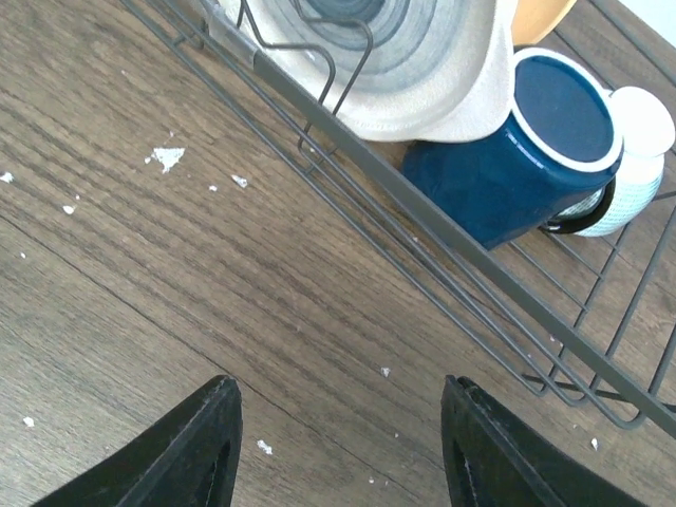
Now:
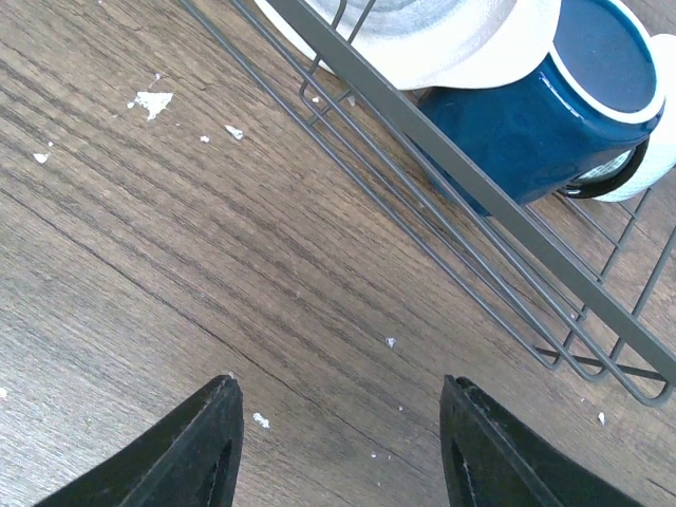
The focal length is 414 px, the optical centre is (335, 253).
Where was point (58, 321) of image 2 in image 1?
[81, 356]
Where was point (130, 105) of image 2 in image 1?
[147, 160]
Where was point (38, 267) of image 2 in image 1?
[64, 307]
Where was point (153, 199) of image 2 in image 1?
[167, 243]
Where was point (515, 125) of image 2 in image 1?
[489, 173]
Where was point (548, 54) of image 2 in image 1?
[511, 113]
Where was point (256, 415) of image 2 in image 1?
[259, 442]
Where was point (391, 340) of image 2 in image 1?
[386, 370]
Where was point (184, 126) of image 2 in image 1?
[194, 177]
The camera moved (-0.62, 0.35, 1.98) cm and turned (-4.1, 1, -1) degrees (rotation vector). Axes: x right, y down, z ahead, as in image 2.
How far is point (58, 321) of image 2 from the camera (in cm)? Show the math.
In image 1: (81, 356)
Lens distortion: small
Without the rotation = (81, 356) rotated by (4.1, -1, 1) degrees = (73, 322)
Shift in x = 73 - 58 = 15 px
Pixels from centre = 73 - 335 = -262 px
Depth = (focal length · move right - pixels from centre · move ahead) / shift = (414 · (-0.62) - (-262) · 1.98) / 15 = (-256.68 - (-518.76)) / 15 = 262.08 / 15 = 17.5 cm
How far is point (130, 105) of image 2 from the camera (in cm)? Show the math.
In image 1: (147, 160)
Lens distortion: small
Without the rotation = (147, 160) rotated by (4.1, -1, 1) degrees = (136, 124)
Shift in y = 124 - 105 = 19 px
Pixels from centre = 124 - 253 = -129 px
Depth = (focal length · move down - pixels from centre · move ahead) / shift = (414 · 0.35 - (-129) · 1.98) / 19 = (144.9 - (-255.42)) / 19 = 400.32 / 19 = 21.1 cm
